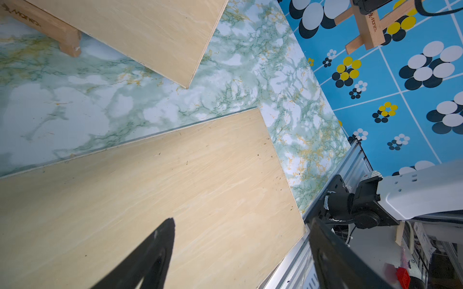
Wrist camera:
<question>Give the along-axis distance from the fingertip plane to the wooden easel at column 370, row 37. Reply in plain English.</question>
<answer>The approach-axis offset between the TCP and the wooden easel at column 370, row 37 is 28.7 cm.</answer>
<question>Is the plywood board at column 81, row 209 inside 60 cm of the manipulator's finger tips? Write 1 for yes and 0 for no.</question>
<answer>1</answer>
<question>What lateral offset separates the wooden easel at column 370, row 37 from the gripper's fingertips? Reply in plain English.</question>
<answer>Centering the tool tip on the wooden easel at column 370, row 37 calls for a sideways translation of 24.6 cm to the right.</answer>
<question>wrist camera: gripper needs up or down to point at the wooden easel at column 370, row 37? Reply in plain English.</question>
<answer>For the jaws to point directly at the wooden easel at column 370, row 37, the camera frame direction is up.</answer>
